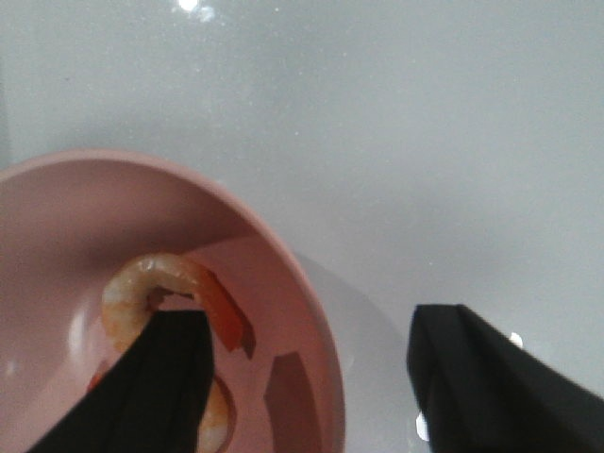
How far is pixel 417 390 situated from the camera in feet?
0.338

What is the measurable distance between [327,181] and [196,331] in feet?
0.296

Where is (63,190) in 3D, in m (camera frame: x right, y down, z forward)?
(-0.067, -0.007, 0.133)

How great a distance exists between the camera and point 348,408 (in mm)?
170

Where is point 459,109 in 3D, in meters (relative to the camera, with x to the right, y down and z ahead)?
(0.057, -0.038, 0.166)

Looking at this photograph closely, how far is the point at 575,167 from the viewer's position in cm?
16.0

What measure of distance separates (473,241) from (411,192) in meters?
0.027

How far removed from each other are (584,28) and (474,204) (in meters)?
0.070

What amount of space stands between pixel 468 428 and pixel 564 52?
0.142 metres

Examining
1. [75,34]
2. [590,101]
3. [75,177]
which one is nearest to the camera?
[75,177]

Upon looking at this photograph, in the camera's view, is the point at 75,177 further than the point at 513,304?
No

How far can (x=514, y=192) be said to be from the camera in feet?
0.535

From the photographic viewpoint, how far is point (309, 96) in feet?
0.572

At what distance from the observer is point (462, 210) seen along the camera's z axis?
0.166 metres

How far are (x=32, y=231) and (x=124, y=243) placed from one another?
0.028m

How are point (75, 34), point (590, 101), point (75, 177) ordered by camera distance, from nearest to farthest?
point (75, 177) → point (590, 101) → point (75, 34)

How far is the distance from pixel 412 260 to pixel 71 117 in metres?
0.145

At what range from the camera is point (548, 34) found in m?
0.162

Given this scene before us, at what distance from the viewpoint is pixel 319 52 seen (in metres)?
0.174

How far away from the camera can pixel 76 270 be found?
163 mm

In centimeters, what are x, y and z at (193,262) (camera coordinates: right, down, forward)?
(-3.8, 1.7, 16.7)

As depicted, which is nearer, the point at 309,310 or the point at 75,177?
the point at 75,177
